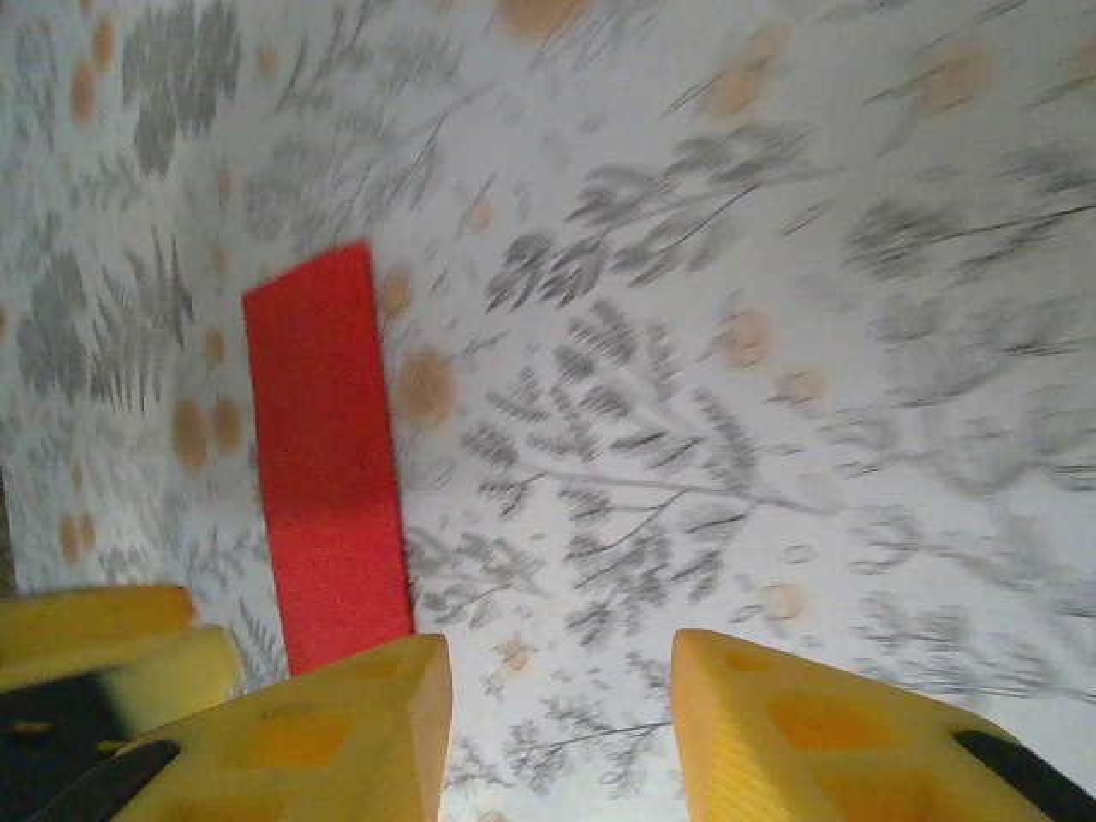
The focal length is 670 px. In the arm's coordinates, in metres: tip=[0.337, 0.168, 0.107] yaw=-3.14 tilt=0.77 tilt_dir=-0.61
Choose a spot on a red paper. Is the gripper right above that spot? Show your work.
Red paper: at (314, 343)
Going straight down, the gripper lands at: (789, 541)
Error right in the picture ≈ -0.196 m
Error up in the picture ≈ 0.060 m
Picture right, in the arm's axes = (cos(yaw), sin(yaw)) = (cos(-3.14), sin(-3.14)) = (-1.000, -0.002)
Picture up, in the arm's axes = (-sin(yaw), cos(yaw)) = (0.002, -1.000)
Move = error right · picture right + error up · picture up = -0.196 · (-1.000, -0.002) + 0.060 · (0.002, -1.000) = (0.196, -0.060) m
Target = tip + move = (0.337, 0.168) + (0.196, -0.060) = (0.533, 0.108) m
Length of the move = √(0.196² + (-0.060)²) = 0.205 m
Lined up (within 0.02 m)? 0.205 ≥ 0.02, so no
